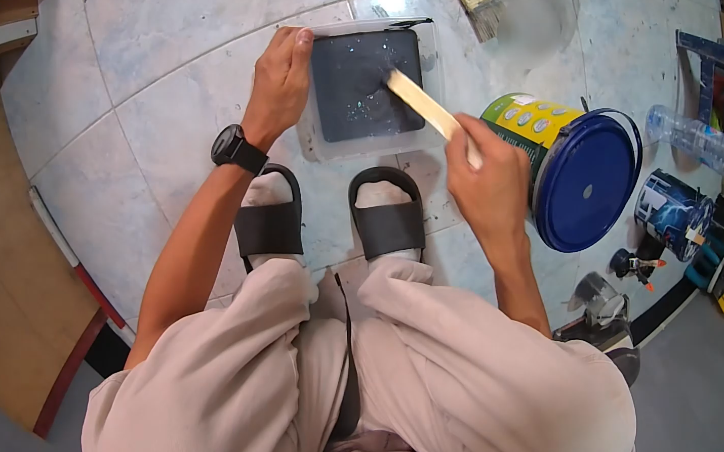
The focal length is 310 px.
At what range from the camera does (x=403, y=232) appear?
465 millimetres

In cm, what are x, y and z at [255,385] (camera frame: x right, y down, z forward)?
(-7.0, 10.7, 17.9)

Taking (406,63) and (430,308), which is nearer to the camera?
(430,308)

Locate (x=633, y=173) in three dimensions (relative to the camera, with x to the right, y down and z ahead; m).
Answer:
(0.372, -0.064, 0.303)

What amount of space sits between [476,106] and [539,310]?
0.307m

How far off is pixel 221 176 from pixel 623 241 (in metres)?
0.939

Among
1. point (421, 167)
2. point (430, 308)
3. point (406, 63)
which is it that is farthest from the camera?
point (421, 167)

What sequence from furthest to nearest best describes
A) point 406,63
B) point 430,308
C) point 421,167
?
point 421,167 > point 406,63 > point 430,308

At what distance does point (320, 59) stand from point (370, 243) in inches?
10.73

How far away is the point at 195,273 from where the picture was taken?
0.292m

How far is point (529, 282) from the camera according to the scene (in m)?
0.293

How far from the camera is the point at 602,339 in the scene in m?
0.661

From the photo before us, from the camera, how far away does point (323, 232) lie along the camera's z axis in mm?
504

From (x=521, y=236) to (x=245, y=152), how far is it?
0.295m

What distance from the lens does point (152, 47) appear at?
0.319 m

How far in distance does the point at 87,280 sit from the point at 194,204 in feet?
1.588

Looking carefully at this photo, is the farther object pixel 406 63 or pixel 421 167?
pixel 421 167

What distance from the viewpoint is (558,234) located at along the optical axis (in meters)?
0.326

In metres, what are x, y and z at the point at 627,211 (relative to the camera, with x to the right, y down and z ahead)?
(0.690, -0.024, 0.594)

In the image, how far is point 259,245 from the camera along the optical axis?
0.444 meters

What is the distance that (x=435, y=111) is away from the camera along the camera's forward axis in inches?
12.84

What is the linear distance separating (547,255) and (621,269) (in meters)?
0.315
